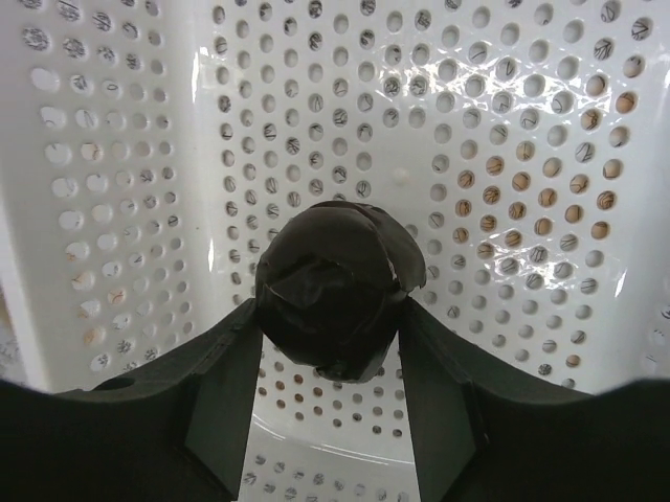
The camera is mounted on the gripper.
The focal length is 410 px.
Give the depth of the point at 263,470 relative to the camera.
around 0.214 m
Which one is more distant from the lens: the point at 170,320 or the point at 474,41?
the point at 170,320
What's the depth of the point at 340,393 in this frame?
around 0.213 m
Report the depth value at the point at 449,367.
around 0.086 m
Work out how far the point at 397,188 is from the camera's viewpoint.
around 0.176 m
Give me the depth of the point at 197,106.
around 0.185 m
